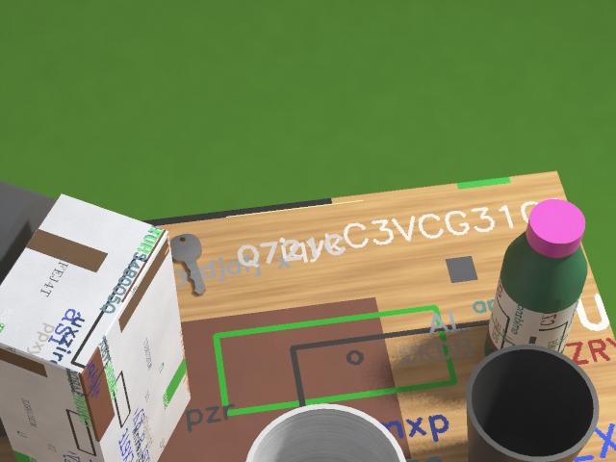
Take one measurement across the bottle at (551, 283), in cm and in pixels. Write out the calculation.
Actual size ≈ 4.6 cm
Opposite edges: (501, 272), (581, 291)
Apparent size = √((581 − 501)² + (291 − 272)²) = 82 px
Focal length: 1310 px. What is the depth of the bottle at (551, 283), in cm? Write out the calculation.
Depth = focal length × actual size ÷ apparent size = 1310 × 4.6 ÷ 82 = 73.5 cm
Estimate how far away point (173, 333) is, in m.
0.72
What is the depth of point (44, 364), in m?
0.61
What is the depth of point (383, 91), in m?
2.03
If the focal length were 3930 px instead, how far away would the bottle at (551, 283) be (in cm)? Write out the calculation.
Depth = focal length × actual size ÷ apparent size = 3930 × 4.6 ÷ 82 = 220.5 cm
